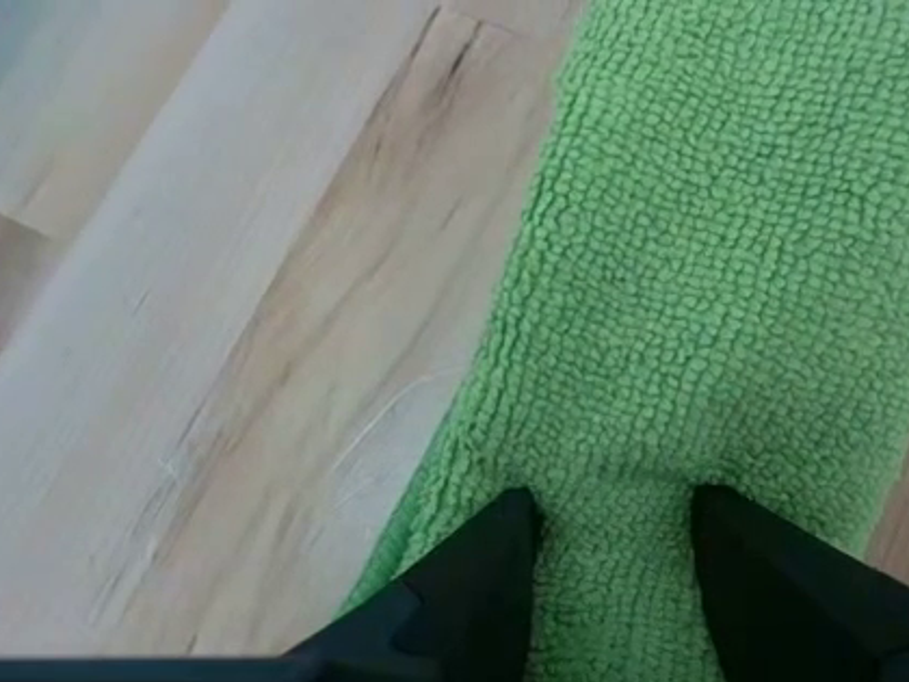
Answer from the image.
Am I supposed to move up or down in my camera frame to point at the green roll at (615, 468)?
Up.
